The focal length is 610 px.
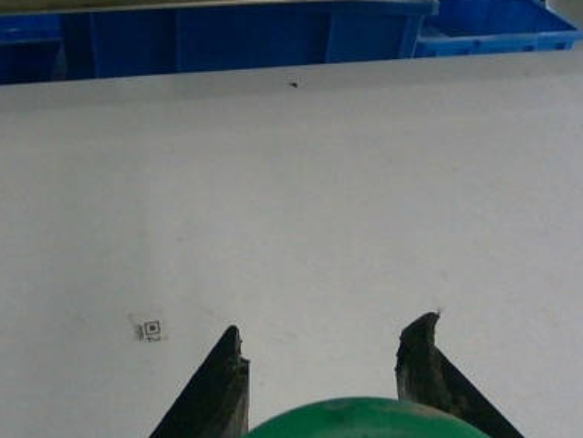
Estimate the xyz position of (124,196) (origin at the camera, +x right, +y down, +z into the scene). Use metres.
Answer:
(-0.105, -0.014, 0.379)

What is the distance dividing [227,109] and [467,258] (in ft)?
0.65

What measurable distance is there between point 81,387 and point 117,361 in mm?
21

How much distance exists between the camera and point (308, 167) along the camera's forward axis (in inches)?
16.12

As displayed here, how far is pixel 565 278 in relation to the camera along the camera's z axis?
1.198ft

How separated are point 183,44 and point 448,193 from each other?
41.6 centimetres

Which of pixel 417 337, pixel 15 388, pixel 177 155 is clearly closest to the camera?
pixel 417 337

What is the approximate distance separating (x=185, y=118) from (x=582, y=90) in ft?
1.04

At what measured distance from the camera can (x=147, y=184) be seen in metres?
0.39

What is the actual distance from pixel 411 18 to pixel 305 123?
361 mm

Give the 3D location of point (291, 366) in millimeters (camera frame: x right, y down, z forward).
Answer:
(-1, 74, 310)

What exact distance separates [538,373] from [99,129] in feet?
1.03

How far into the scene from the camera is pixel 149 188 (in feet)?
1.27

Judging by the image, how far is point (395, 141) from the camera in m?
0.43

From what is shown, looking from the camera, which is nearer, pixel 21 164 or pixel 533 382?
pixel 533 382

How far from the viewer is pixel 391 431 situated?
7.2cm

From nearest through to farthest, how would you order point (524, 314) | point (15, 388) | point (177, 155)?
point (15, 388), point (524, 314), point (177, 155)

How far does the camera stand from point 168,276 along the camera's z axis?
34.1 cm

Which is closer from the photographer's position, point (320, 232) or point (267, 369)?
point (267, 369)

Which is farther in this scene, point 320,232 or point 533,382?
point 320,232

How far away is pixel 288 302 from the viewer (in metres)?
0.34

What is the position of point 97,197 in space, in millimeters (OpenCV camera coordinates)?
(-122, -13, 377)

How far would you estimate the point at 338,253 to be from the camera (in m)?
0.36
